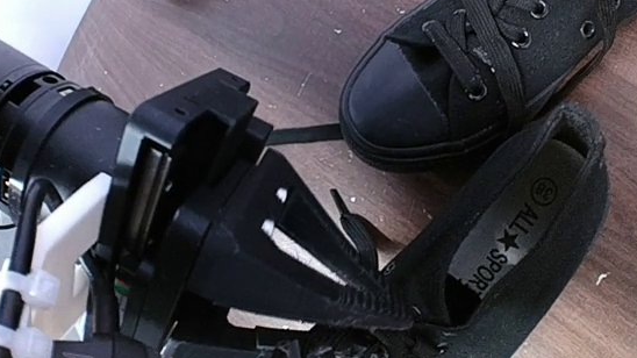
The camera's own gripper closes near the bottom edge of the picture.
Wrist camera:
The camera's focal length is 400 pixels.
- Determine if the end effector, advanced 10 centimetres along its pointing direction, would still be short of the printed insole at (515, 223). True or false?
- False.
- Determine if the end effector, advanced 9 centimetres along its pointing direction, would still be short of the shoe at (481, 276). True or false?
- False.
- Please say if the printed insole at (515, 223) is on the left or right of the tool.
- Right.
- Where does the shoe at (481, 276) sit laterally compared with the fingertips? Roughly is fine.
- Right by 3 inches.
